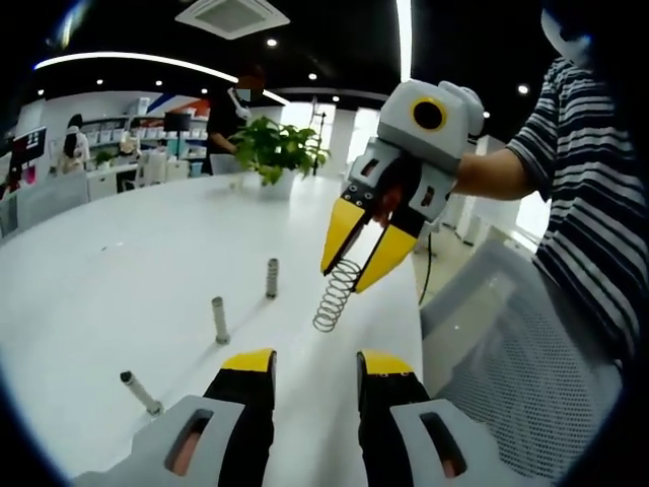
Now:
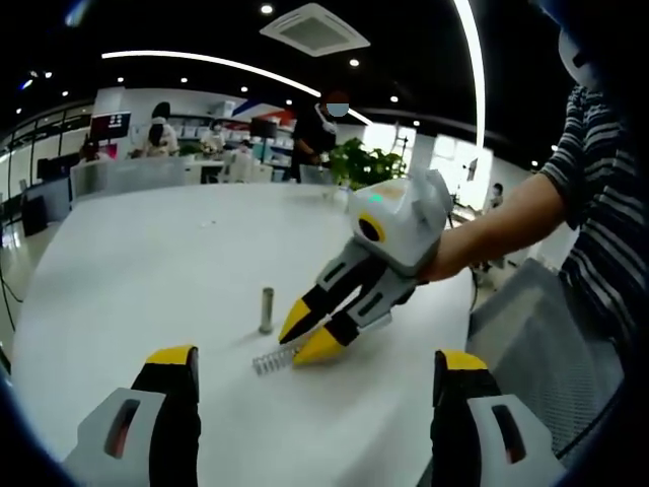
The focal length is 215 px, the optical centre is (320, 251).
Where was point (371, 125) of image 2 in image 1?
[288, 105]
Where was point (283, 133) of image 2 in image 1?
[199, 124]
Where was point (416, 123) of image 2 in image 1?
[335, 99]
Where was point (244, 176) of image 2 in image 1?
[159, 176]
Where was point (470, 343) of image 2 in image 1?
[425, 345]
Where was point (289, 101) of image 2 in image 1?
[204, 90]
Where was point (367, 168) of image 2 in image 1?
[278, 149]
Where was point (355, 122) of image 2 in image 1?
[271, 103]
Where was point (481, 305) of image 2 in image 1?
[432, 300]
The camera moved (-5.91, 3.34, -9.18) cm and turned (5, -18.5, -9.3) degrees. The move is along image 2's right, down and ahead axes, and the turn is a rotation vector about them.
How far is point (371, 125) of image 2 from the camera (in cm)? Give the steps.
Match in image 1: (288, 105)
Lens distortion: too large to triangulate
Depth by eye ≈ 479.2 cm
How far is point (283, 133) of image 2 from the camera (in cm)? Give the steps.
Match in image 1: (199, 124)
Lens distortion: too large to triangulate
Depth by eye ≈ 473.7 cm
